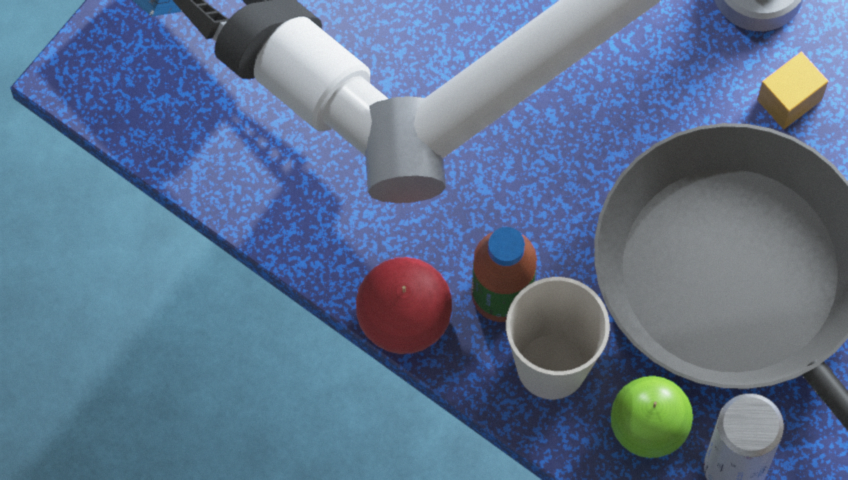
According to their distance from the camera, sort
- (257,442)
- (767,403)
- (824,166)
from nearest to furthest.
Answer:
(767,403)
(824,166)
(257,442)

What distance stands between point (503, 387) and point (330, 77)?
1.071ft

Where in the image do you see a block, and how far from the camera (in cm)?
(792,90), 274.4 cm

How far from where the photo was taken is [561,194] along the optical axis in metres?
2.757

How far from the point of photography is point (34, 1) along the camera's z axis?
3.504m

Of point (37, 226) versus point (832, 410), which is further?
point (37, 226)

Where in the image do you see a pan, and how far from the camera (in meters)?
(730,259), 2.734 meters

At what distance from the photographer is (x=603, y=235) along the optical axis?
8.871 ft

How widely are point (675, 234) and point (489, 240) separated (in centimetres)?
21.1

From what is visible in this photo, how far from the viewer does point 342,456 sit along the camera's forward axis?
3330 mm

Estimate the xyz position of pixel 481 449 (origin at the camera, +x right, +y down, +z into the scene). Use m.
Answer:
(0.061, 0.221, 3.334)

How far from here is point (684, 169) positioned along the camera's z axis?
2754 mm

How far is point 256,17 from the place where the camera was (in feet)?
8.459

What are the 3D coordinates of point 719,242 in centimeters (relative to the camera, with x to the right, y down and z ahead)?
(25.6, 0.2, 273.9)

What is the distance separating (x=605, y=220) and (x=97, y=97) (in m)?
0.463

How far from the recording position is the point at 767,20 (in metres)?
2.784

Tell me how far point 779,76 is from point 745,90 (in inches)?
2.00

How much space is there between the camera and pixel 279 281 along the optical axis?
2.730 meters

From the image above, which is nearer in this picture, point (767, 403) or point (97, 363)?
point (767, 403)
